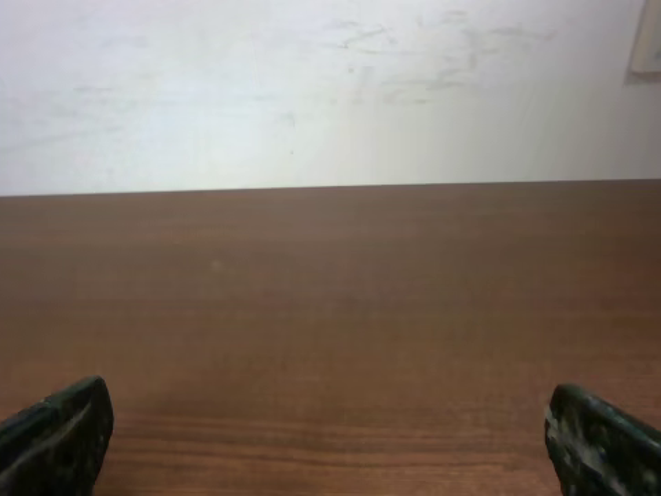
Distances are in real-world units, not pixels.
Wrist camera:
Q1. How far off is point 314,306 from point 193,228? Tell me briefly.
A1. Point 193,228 and point 314,306 are 8.8 in apart.

Q2. Find the distance between point 460,46 and the camera. Tell me briefly.
A2. The distance from the camera to point 460,46 is 20.8 in.

Q3. Is point 501,429 or is point 193,228 the farther one from the camera? Answer in a sentence.
A3. Between point 501,429 and point 193,228, the object deeper in the scene is point 193,228.

Q4. Tell me the distance from the viewpoint to point 314,306. Tell me briefly.
A4. Measured from the camera, point 314,306 is 15.7 in away.

